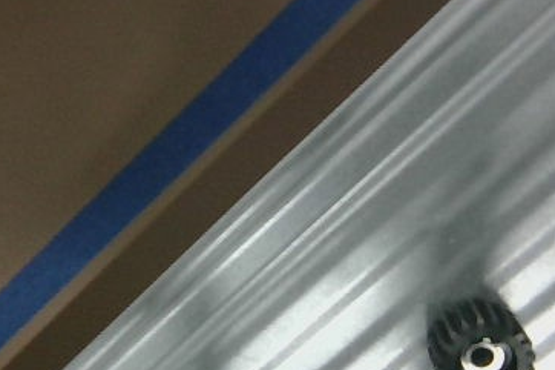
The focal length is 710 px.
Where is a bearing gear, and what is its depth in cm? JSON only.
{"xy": [482, 353], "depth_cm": 15.7}
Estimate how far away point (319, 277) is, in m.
0.162
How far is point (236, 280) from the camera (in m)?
0.164
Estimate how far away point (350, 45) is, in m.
0.151
